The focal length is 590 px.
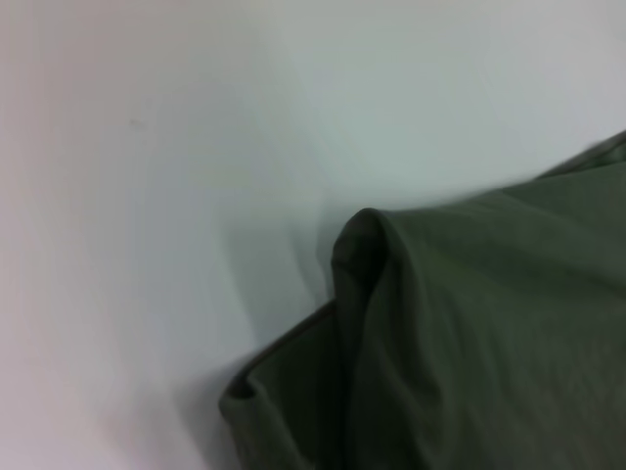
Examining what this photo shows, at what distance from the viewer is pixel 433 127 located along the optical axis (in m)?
0.32

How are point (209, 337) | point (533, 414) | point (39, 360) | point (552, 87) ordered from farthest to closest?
1. point (552, 87)
2. point (533, 414)
3. point (209, 337)
4. point (39, 360)

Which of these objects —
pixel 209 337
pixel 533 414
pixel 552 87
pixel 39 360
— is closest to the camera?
pixel 39 360

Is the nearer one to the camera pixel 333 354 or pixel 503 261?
pixel 333 354

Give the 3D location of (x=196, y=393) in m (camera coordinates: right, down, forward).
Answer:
(-0.036, 0.050, 0.196)

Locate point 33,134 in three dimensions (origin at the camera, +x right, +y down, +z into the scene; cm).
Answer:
(-9.0, -3.5, 19.9)

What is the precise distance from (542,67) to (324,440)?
32.4 centimetres

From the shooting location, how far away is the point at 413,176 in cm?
29.7

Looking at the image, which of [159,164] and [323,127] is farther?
[323,127]

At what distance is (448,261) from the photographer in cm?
23.8

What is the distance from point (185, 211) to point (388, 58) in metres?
0.16

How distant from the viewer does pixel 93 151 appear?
0.683 ft

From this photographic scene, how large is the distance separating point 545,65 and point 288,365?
0.32 meters

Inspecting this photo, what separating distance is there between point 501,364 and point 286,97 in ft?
0.49

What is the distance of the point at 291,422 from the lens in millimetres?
206

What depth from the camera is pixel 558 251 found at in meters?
0.29

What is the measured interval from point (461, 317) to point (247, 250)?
0.09 m

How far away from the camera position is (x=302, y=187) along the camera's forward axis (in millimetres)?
255

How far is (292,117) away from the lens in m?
0.27

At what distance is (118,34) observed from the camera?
23.2cm

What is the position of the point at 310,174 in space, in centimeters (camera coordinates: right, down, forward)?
(0.2, -2.8, 26.0)

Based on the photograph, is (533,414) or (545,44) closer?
(533,414)

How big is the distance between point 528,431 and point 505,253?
76mm
